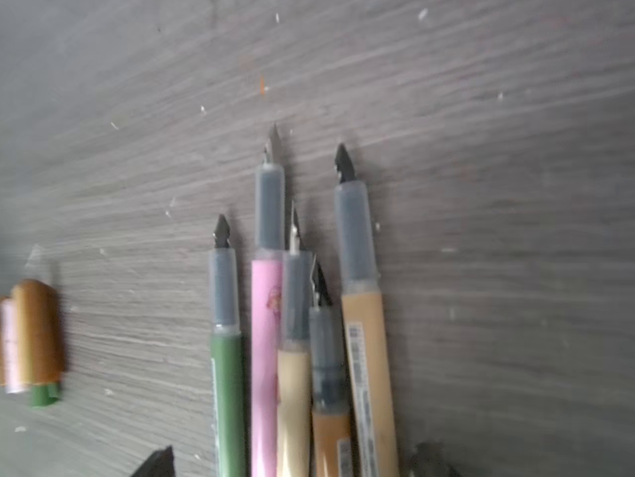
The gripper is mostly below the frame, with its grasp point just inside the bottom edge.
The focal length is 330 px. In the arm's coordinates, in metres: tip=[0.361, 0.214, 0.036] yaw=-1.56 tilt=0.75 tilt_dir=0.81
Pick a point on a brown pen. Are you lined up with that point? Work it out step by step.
Brown pen: at (329, 377)
Where the gripper would land if lowered vertically: (314, 452)
Gap right in the picture ≈ 0.005 m
Gap up in the picture ≈ 0.022 m
Picture right, in the arm's axes = (cos(yaw), sin(yaw)) = (cos(-1.56), sin(-1.56)) = (0.011, -1.000)
Picture up, in the arm's axes = (-sin(yaw), cos(yaw)) = (1.000, 0.011)
Move = gap right * picture right + gap up * picture up = 0.005 * (0.011, -1.000) + 0.022 * (1.000, 0.011) = (0.022, -0.005) m
New position = tip + move = (0.361, 0.214) + (0.022, -0.005) = (0.383, 0.209) m
Distance to move = sqrt(0.022^2 + (-0.005)^2) = 0.023 m
Lined up (within 0.02 m)? 0.023 >= 0.02, so no
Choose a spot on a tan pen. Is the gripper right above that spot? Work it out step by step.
Tan pen: at (362, 305)
Where the gripper would land if lowered vertically: (314, 452)
Gap right in the picture ≈ 0.016 m
Gap up in the picture ≈ 0.043 m
Picture right, in the arm's axes = (cos(yaw), sin(yaw)) = (cos(-1.56), sin(-1.56)) = (0.011, -1.000)
Picture up, in the arm's axes = (-sin(yaw), cos(yaw)) = (1.000, 0.011)
Move = gap right * picture right + gap up * picture up = 0.016 * (0.011, -1.000) + 0.043 * (1.000, 0.011) = (0.043, -0.016) m
New position = tip + move = (0.361, 0.214) + (0.043, -0.016) = (0.404, 0.198) m
Distance to move = sqrt(0.043^2 + (-0.016)^2) = 0.046 m
Lined up (within 0.02 m)? 0.046 >= 0.02, so no
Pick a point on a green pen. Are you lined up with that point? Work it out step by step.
Green pen: at (223, 278)
Where the gripper would land if lowered vertically: (314, 452)
Gap right in the picture ≈ -0.040 m
Gap up in the picture ≈ 0.050 m
Picture right, in the arm's axes = (cos(yaw), sin(yaw)) = (cos(-1.56), sin(-1.56)) = (0.011, -1.000)
Picture up, in the arm's axes = (-sin(yaw), cos(yaw)) = (1.000, 0.011)
Move = gap right * picture right + gap up * picture up = -0.040 * (0.011, -1.000) + 0.050 * (1.000, 0.011) = (0.050, 0.041) m
New position = tip + move = (0.361, 0.214) + (0.050, 0.041) = (0.411, 0.255) m
Distance to move = sqrt(0.050^2 + 0.041^2) = 0.065 m
Lined up (within 0.02 m)? 0.065 >= 0.02, so no
